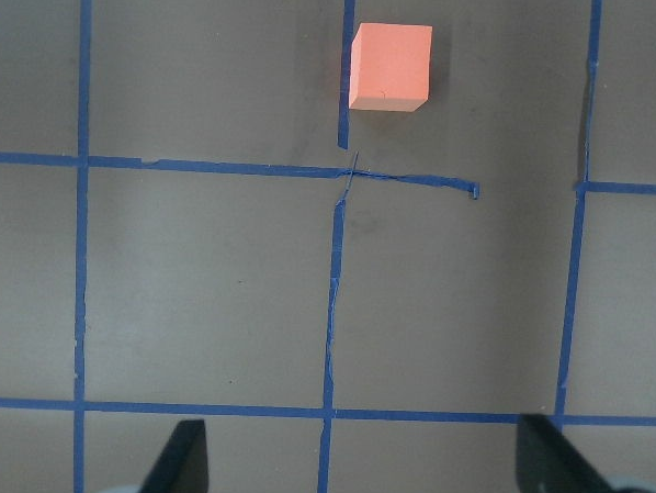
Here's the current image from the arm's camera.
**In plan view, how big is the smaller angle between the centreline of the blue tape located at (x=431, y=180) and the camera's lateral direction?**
11 degrees

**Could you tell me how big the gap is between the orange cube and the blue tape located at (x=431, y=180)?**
6 centimeters

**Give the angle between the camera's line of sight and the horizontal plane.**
84 degrees

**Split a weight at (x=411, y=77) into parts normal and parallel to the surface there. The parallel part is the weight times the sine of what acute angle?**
1 degree

